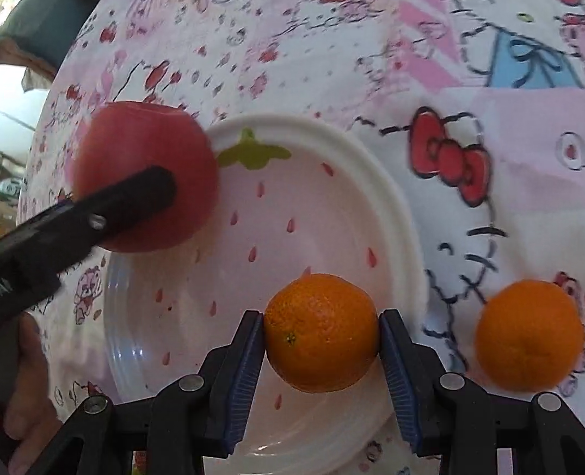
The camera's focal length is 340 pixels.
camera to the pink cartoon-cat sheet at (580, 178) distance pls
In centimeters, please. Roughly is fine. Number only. 10
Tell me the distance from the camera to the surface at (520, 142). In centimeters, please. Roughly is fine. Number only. 11
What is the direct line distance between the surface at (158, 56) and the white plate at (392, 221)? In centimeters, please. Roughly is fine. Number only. 29
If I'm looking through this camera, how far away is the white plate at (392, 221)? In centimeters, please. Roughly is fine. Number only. 13
